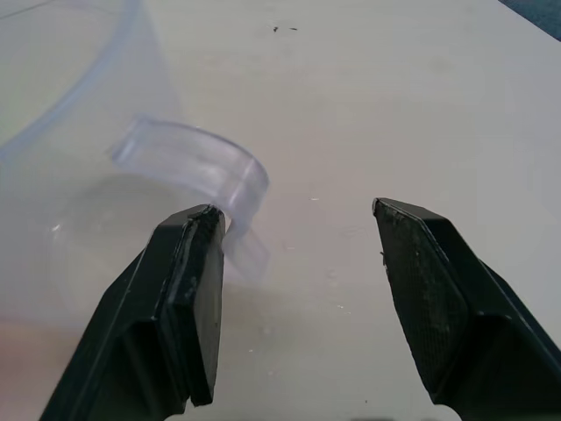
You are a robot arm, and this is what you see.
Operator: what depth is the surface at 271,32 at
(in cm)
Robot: Approximately 26.1 cm
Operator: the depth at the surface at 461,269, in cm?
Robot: Approximately 6.2 cm
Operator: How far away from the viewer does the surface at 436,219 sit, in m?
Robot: Approximately 0.073 m
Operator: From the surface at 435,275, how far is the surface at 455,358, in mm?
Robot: Approximately 15 mm
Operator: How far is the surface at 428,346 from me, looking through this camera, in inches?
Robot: Approximately 2.7 in
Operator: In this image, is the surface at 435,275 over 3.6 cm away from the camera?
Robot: Yes
